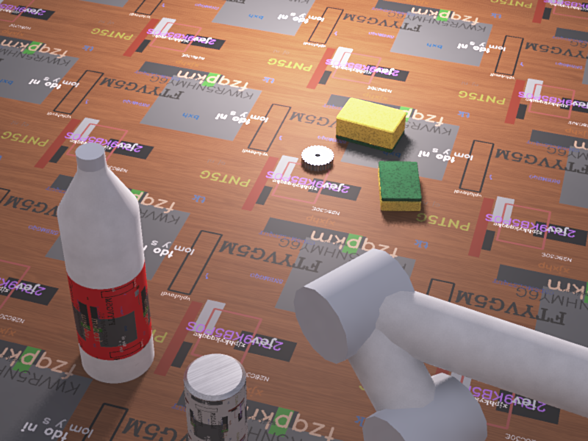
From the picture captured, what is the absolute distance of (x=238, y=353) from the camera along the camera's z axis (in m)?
1.355

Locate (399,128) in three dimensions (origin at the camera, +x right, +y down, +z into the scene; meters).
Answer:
(0.159, -0.139, 1.671)

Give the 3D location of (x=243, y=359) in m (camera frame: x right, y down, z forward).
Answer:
(-0.061, 0.169, 1.349)

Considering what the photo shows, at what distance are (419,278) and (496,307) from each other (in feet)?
0.355

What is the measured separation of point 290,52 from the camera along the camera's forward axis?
188.5 cm

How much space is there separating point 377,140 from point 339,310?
663 mm

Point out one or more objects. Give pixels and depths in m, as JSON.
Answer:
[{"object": "can", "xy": [216, 399], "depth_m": 1.146}, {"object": "bottle", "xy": [106, 270], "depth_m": 1.201}]

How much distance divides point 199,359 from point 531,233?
1.864ft

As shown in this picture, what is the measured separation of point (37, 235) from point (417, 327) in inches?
26.23

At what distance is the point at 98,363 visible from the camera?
4.262ft

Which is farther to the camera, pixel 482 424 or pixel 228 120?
pixel 228 120

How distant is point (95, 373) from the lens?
1314mm

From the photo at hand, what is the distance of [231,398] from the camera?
115.2 cm

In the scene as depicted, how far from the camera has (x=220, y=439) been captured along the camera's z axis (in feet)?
3.895

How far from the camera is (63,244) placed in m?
1.203

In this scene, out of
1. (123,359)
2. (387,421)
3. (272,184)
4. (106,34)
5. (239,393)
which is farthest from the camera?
(106,34)

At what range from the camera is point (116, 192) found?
1.171 metres

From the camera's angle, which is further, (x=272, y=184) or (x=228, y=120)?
(x=228, y=120)
